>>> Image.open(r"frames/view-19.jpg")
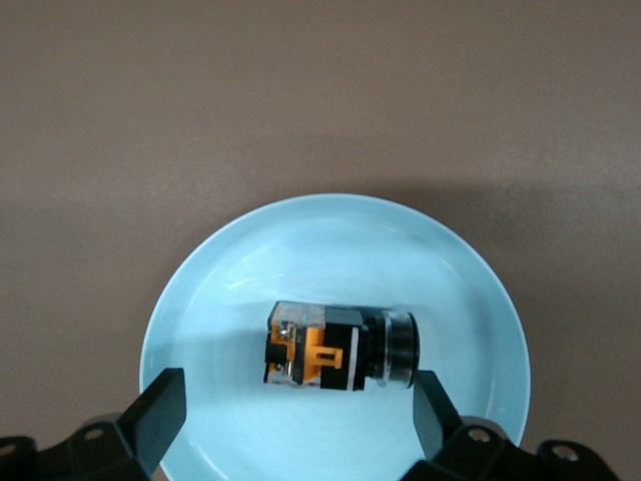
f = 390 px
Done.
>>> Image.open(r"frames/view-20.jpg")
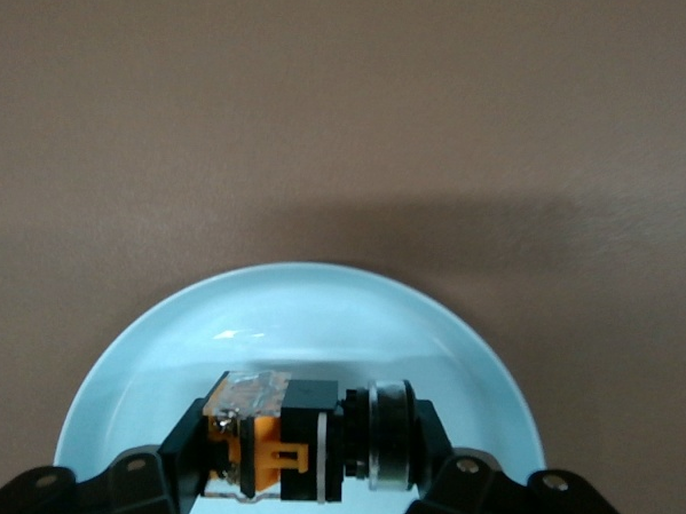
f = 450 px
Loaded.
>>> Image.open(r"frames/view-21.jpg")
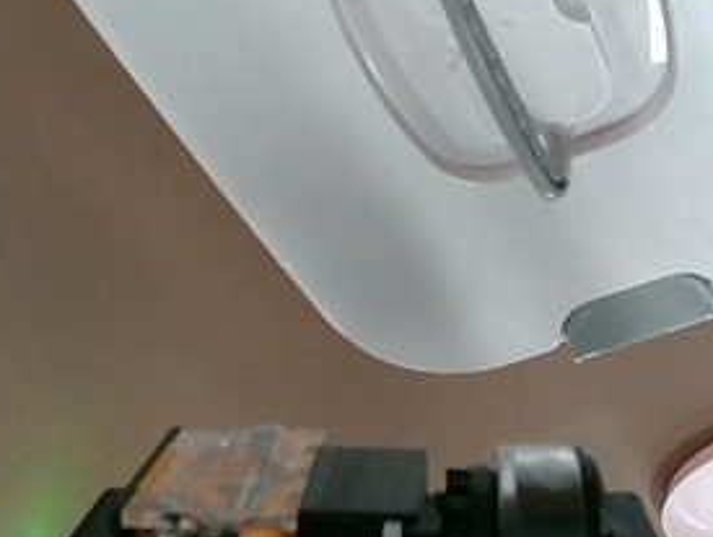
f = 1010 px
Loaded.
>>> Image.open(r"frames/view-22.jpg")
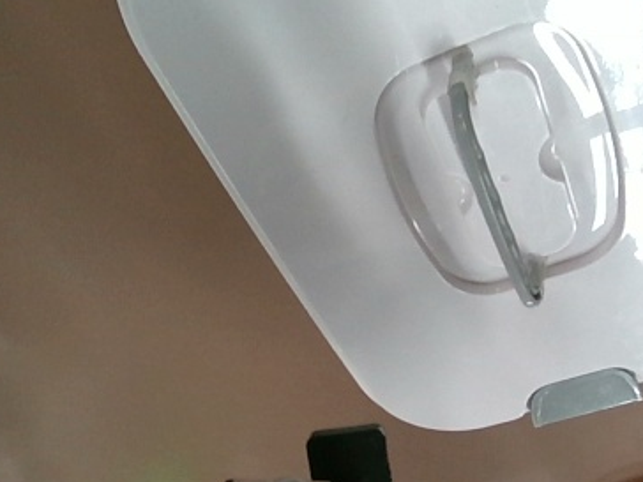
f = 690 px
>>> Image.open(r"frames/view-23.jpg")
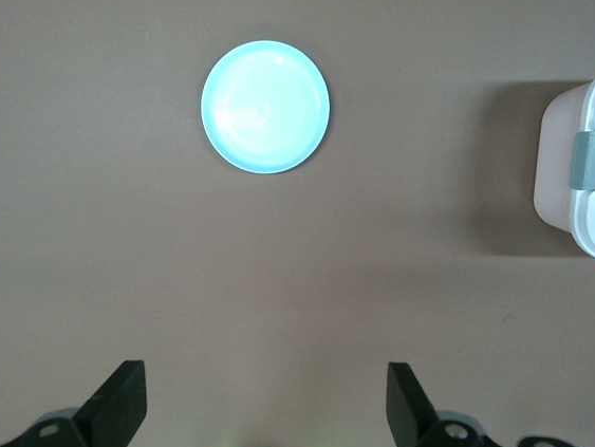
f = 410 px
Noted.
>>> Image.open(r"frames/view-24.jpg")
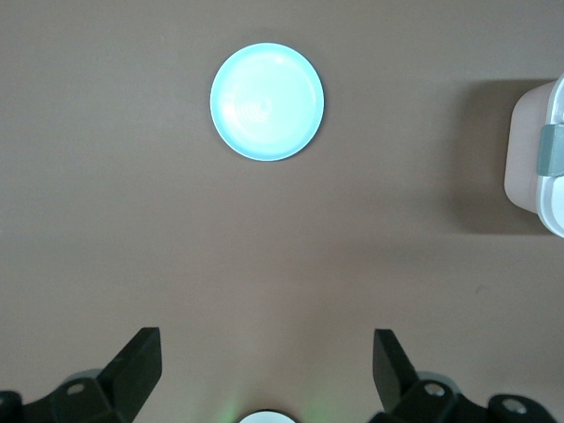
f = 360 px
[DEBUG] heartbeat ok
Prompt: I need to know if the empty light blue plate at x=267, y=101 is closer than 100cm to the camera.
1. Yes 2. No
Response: 1

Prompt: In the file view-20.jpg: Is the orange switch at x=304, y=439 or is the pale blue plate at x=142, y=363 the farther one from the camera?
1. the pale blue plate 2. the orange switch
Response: 1

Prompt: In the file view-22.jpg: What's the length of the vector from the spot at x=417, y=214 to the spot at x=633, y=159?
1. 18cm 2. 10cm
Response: 2

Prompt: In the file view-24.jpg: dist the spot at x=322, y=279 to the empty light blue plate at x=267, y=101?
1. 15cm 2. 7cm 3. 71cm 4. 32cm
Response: 4

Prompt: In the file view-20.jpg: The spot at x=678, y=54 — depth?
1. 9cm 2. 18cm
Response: 2

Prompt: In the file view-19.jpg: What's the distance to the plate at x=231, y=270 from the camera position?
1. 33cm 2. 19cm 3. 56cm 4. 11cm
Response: 2

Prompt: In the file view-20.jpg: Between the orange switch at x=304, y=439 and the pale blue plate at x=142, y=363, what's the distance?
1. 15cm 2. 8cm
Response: 2

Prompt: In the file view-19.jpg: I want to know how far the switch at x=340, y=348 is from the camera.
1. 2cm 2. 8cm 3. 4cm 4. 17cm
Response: 4

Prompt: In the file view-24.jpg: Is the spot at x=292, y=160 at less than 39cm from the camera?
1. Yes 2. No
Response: 2

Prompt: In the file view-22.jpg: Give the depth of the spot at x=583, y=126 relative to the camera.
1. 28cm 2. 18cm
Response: 1

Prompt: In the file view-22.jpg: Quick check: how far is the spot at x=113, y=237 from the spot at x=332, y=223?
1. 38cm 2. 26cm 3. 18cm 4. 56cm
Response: 2

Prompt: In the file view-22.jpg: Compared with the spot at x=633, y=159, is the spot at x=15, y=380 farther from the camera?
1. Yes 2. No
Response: 1

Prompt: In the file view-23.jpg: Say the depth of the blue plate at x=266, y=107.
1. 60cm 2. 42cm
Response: 1

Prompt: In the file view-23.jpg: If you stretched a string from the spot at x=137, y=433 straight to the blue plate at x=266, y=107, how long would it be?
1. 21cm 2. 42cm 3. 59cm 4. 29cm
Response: 3

